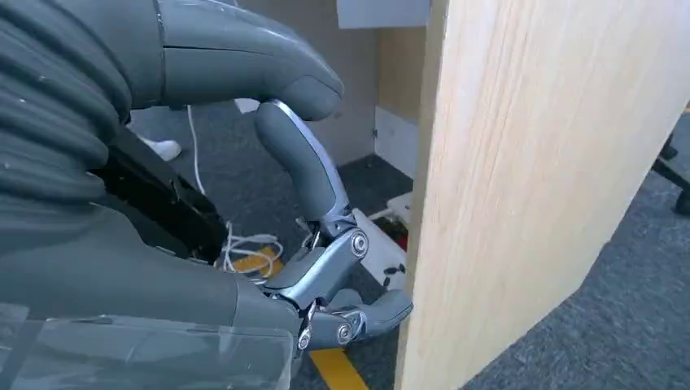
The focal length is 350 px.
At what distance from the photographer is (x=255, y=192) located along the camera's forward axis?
3.589ft

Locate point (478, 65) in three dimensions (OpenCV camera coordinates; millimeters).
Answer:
(87, -87, 231)

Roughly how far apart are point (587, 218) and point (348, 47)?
0.77 meters

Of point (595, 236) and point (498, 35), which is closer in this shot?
point (498, 35)

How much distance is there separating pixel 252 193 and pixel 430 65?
94.2cm

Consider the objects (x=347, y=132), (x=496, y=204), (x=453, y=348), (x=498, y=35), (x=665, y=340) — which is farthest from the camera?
(x=347, y=132)

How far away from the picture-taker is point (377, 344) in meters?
0.72

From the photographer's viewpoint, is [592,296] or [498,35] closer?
[498,35]

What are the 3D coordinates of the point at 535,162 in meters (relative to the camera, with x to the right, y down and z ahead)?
(0.190, -0.035, 0.349)

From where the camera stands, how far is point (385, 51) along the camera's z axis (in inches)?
42.55

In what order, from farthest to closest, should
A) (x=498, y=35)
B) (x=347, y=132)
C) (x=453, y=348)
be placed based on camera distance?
(x=347, y=132), (x=453, y=348), (x=498, y=35)

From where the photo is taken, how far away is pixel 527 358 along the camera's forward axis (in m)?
0.67

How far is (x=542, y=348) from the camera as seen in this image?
2.255 ft

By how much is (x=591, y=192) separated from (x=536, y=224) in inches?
5.42

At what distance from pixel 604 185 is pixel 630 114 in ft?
0.40

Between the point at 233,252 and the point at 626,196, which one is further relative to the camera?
the point at 233,252

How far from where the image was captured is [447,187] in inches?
11.05

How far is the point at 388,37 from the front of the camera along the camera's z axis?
1.05 m

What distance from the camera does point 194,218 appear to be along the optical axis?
40.7 cm

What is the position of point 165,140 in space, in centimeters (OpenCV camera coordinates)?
(-66.9, -21.1, 130.3)

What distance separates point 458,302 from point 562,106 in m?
0.24

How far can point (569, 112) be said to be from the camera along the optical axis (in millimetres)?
338

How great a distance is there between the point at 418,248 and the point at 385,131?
3.144 ft
